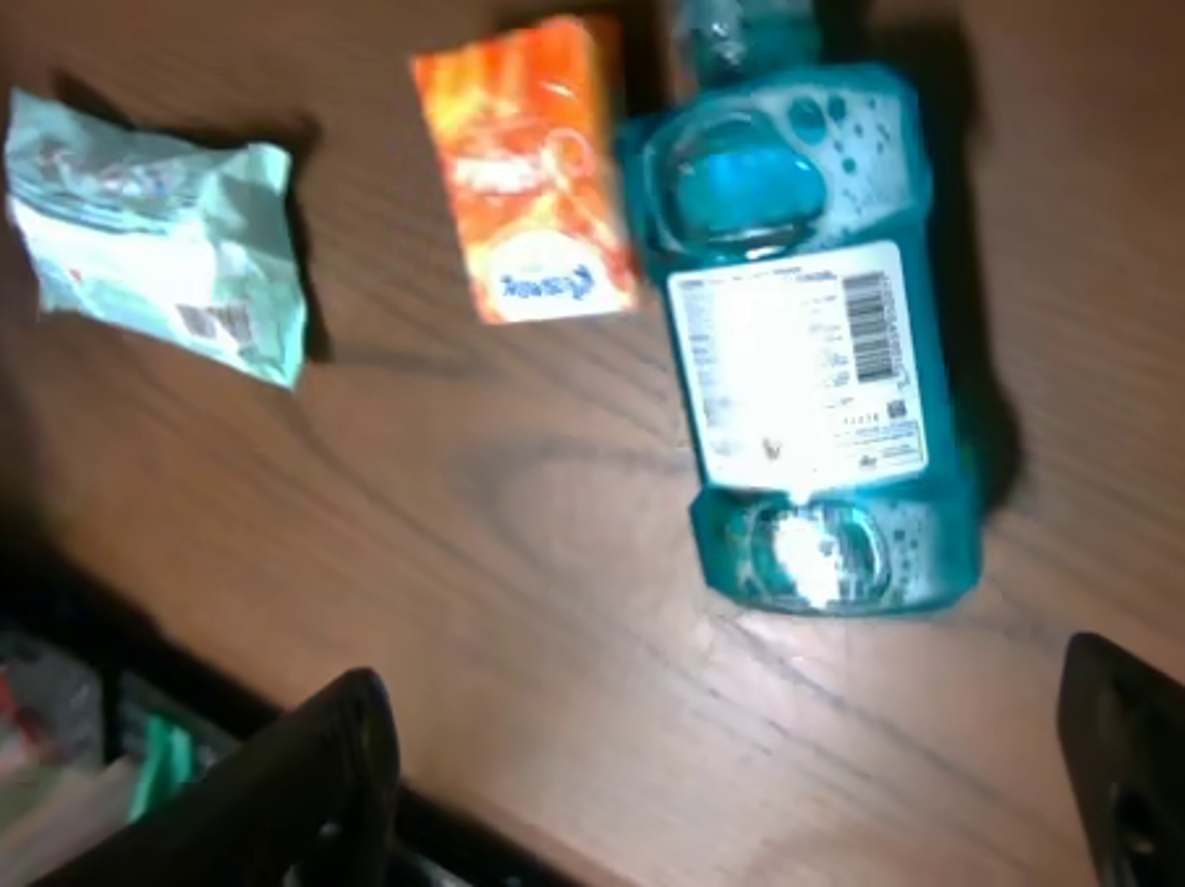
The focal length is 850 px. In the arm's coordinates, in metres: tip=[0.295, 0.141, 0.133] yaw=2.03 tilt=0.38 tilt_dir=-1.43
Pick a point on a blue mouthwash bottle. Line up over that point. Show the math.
Blue mouthwash bottle: at (801, 367)
Spot straight below the gripper: (877, 425)
Error right in the image ~ -0.018 m
Error up in the image ~ 0.012 m
Image right, in the arm's axes = (cos(yaw), sin(yaw)) = (cos(2.03), sin(2.03)) = (-0.443, 0.896)
Image up, in the arm's axes = (-sin(yaw), cos(yaw)) = (-0.896, -0.443)
Move = error right * image right + error up * image up = -0.018 * (-0.443, 0.896) + 0.012 * (-0.896, -0.443) = (-0.003, -0.021) m
Goal = tip + move = (0.295, 0.141) + (-0.003, -0.021) = (0.292, 0.120) m
Length of the move = sqrt((-0.003)**2 + (-0.021)**2) = 0.021 m
Lined up before moving (within 0.02 m)? 0.021 >= 0.02, so no
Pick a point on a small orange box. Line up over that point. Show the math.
Small orange box: at (521, 166)
Spot straight below the gripper: (877, 425)
Error right in the image ~ -0.094 m
Error up in the image ~ 0.055 m
Image right, in the arm's axes = (cos(yaw), sin(yaw)) = (cos(2.03), sin(2.03)) = (-0.443, 0.896)
Image up, in the arm's axes = (-sin(yaw), cos(yaw)) = (-0.896, -0.443)
Move = error right * image right + error up * image up = -0.094 * (-0.443, 0.896) + 0.055 * (-0.896, -0.443) = (-0.008, -0.109) m
Goal = tip + move = (0.295, 0.141) + (-0.008, -0.109) = (0.287, 0.032) m
Length of the move = sqrt((-0.008)**2 + (-0.109)**2) = 0.109 m
Lined up before moving (within 0.02 m)? 0.109 >= 0.02, so no
